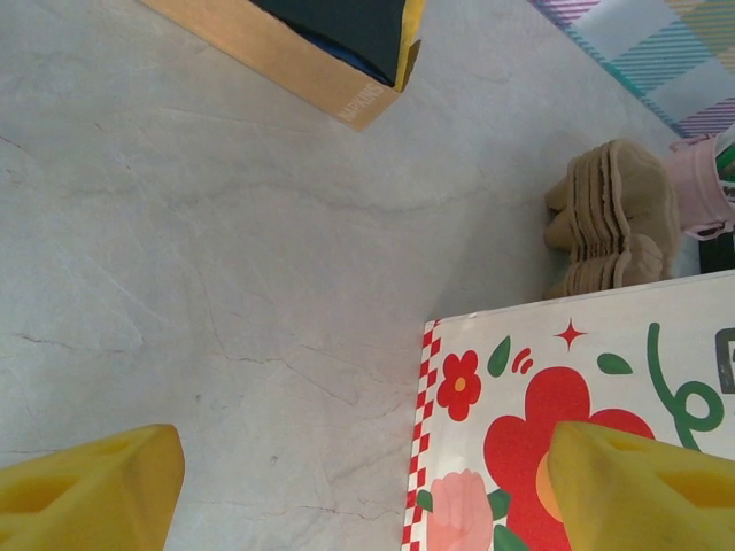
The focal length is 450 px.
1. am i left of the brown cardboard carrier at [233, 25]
No.
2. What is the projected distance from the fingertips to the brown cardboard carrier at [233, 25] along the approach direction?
About 254 millimeters.
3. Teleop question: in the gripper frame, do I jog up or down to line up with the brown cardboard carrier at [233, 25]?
Up.
